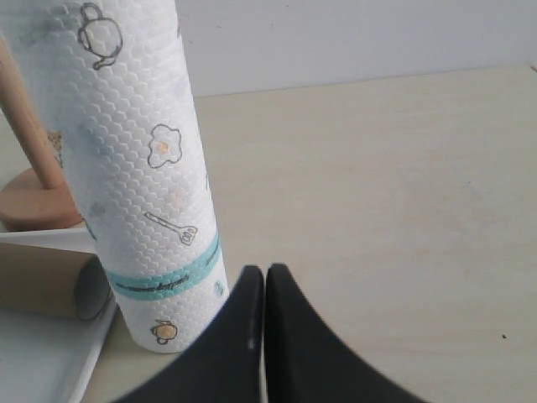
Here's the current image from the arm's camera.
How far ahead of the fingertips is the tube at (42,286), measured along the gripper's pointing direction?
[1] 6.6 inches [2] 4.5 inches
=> 1
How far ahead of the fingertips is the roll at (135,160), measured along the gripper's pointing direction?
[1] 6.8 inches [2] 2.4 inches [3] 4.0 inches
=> 3
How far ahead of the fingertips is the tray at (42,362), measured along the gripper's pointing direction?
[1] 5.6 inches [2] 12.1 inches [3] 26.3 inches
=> 1
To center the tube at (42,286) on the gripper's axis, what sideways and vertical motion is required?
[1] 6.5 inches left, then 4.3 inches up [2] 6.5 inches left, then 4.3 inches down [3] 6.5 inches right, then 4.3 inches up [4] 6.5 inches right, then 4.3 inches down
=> 2
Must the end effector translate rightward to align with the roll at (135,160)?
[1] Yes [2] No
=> 2
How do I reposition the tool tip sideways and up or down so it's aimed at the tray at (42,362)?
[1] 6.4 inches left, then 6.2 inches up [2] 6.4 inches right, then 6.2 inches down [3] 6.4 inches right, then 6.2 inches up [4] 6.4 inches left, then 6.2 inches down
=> 4
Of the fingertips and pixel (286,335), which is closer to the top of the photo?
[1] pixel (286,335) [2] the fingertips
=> 2
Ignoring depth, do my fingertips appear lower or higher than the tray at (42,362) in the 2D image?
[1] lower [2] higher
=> 2
